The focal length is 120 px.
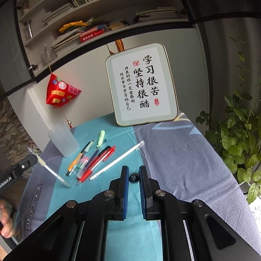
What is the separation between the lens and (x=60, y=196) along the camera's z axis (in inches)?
9.31

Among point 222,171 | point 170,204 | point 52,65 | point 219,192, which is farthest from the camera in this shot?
point 52,65

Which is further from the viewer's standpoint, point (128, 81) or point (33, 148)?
point (33, 148)

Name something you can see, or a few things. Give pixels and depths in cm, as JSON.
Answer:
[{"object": "green highlighter", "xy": [100, 138], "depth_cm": 36.1}, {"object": "long white pen", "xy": [117, 160], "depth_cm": 27.8}, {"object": "yellow-and-black pen", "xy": [78, 158], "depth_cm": 32.4}]

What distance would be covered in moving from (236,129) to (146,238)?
0.45m

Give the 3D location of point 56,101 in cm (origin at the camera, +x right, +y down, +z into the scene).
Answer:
(-37.1, -15.1, 53.3)

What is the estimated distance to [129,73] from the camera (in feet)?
1.14

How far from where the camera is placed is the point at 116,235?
140mm

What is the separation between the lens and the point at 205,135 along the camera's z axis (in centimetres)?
51.9

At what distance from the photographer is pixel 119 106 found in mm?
381

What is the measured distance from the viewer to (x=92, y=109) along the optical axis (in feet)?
2.36

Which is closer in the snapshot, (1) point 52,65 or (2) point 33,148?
(1) point 52,65

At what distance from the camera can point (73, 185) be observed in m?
0.26

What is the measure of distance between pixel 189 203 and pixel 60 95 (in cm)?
65.7

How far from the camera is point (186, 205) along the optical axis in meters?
0.07

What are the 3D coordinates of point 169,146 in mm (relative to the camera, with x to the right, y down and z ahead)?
(86, 36, 265)

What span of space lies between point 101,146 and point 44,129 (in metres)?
0.62

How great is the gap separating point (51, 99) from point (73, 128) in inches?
7.48
